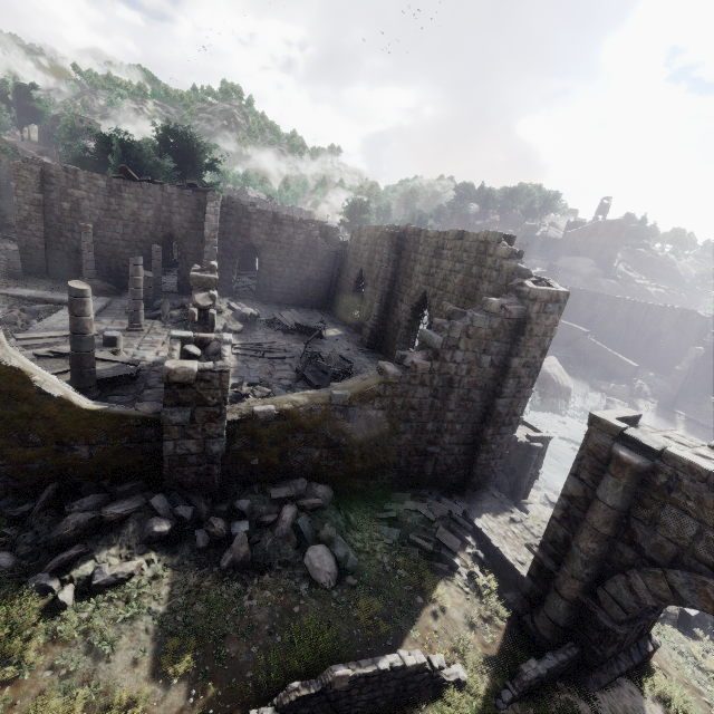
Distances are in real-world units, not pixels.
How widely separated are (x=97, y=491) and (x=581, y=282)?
8173cm

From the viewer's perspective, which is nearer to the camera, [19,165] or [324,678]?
[324,678]

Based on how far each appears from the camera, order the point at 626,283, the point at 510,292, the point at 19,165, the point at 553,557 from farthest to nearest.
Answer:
the point at 626,283
the point at 19,165
the point at 510,292
the point at 553,557

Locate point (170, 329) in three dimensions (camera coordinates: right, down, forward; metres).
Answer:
(-9.17, -1.34, 17.52)

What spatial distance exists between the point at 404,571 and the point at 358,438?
3613mm

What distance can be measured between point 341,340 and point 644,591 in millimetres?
16720

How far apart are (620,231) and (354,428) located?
86772 millimetres

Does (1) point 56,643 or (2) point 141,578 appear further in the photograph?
(2) point 141,578

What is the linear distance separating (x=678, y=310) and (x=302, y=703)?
169 feet

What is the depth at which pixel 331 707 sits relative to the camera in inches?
226

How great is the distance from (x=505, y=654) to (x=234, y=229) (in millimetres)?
26189

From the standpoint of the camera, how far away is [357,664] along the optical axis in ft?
19.3

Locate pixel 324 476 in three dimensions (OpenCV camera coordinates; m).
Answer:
(-0.97, 3.55, 10.55)

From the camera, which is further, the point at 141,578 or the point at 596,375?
the point at 596,375

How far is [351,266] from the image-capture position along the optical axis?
25.5 m

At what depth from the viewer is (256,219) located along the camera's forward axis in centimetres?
2547

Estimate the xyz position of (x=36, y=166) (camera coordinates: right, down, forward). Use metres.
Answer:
(-18.21, -10.80, 20.27)

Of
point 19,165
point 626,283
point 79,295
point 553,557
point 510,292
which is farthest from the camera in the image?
point 626,283

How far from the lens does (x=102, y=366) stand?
11.8 metres

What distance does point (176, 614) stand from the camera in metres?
6.70

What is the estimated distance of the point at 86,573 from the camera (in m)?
6.82

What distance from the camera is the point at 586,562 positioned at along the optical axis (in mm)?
7645

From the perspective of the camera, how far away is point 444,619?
27.5 feet
